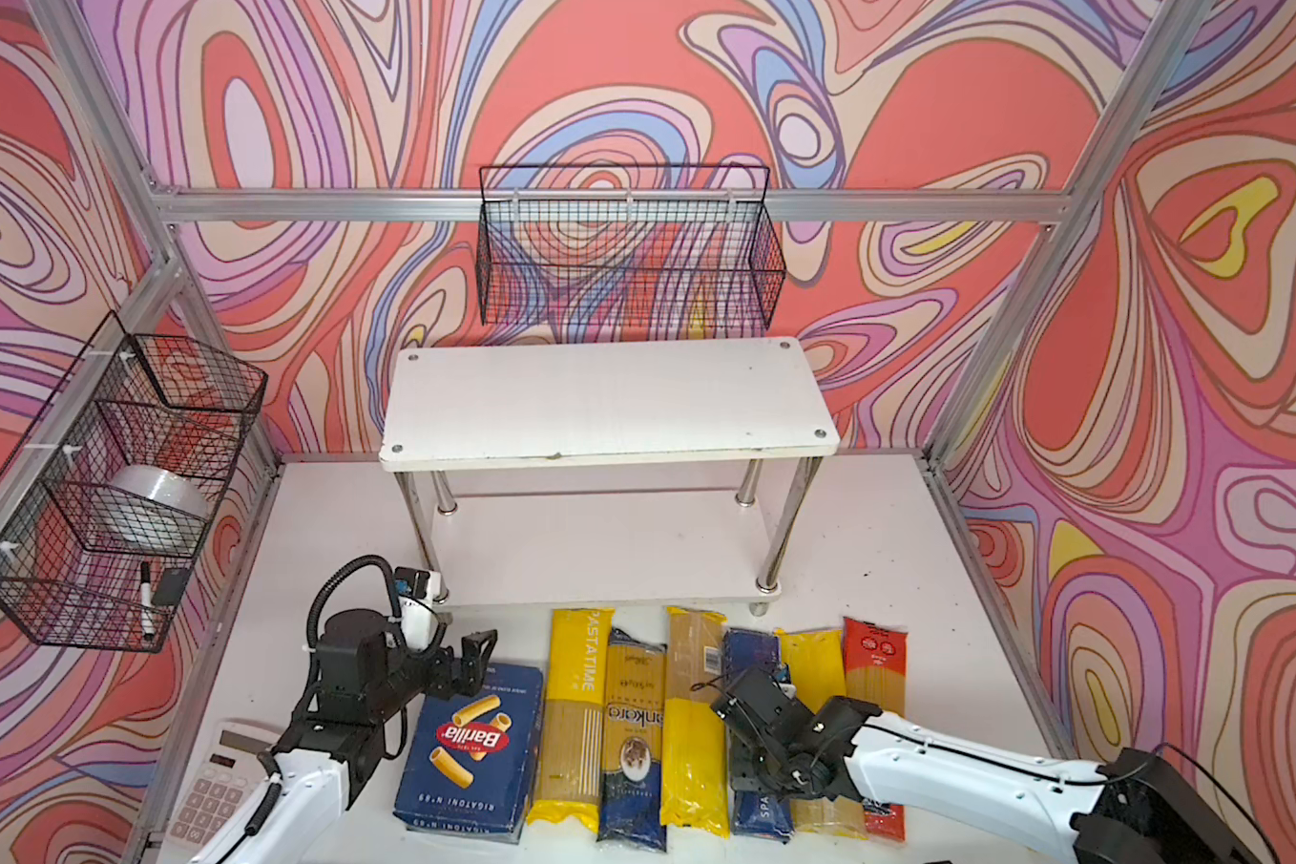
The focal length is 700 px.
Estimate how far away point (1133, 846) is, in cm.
42.9
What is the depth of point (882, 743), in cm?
57.3
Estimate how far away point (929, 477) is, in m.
1.245
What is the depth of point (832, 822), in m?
0.816
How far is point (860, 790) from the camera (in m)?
0.599
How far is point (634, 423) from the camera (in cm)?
78.4
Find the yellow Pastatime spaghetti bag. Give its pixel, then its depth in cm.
(573, 728), 89.2 cm
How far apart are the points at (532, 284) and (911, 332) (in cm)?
60.7
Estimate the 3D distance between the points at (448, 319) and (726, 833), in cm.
81.0
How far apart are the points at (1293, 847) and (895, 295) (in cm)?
78.8
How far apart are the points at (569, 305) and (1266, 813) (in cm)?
99.3
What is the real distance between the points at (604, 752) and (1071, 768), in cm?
50.9
